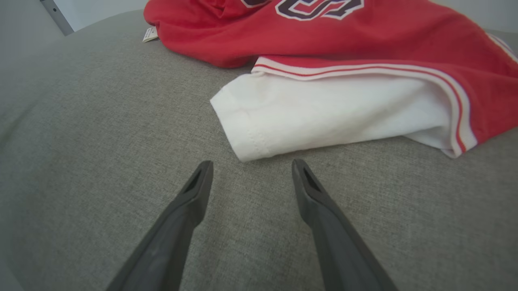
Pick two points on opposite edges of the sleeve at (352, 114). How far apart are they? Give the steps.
Physical span ≈ 13.8 cm
Edges: (218, 117), (451, 112)
Span in pixels = √((451 − 218)² + (117 − 112)²) = 233 px
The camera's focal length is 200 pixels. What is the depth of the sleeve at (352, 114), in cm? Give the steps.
Distance from the camera = focal length × physical span ÷ span in pixels = 200 × 13.8 ÷ 233 = 11.8 cm
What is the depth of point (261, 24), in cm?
16.3
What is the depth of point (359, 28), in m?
0.130
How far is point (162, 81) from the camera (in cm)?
18.9
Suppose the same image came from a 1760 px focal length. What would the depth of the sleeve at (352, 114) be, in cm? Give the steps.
Distance from the camera = focal length × physical span ÷ span in pixels = 1760 × 13.8 ÷ 233 = 104.2 cm
